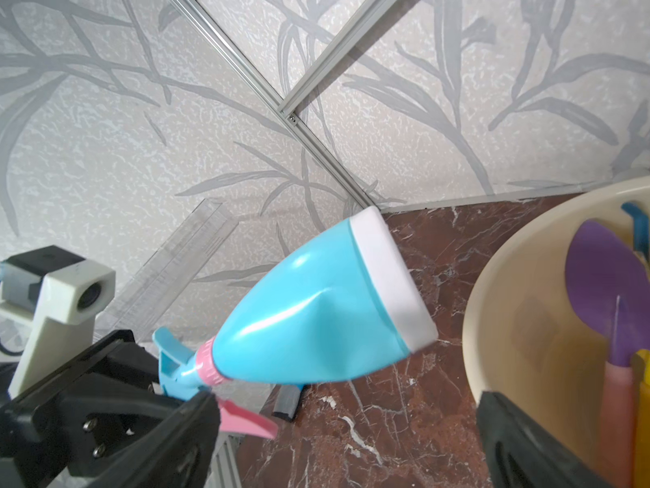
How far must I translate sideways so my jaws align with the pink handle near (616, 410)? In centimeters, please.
right 21.8 cm
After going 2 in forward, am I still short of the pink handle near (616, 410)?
yes
